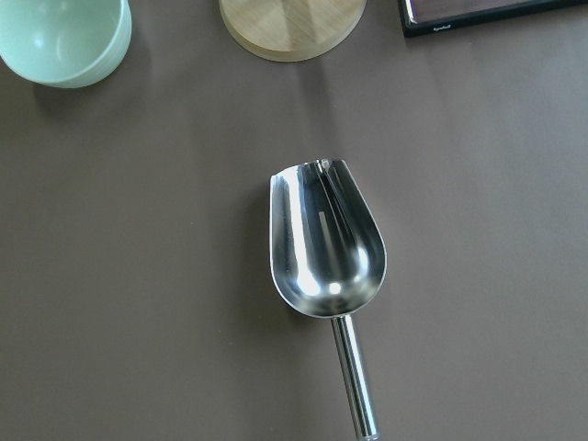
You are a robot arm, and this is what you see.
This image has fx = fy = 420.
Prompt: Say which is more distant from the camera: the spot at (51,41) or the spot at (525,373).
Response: The spot at (51,41) is the more distant one.

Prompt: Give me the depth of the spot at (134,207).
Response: I'd say 42.6 cm.

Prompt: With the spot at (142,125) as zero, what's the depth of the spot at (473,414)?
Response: Approximately -7.1 cm.

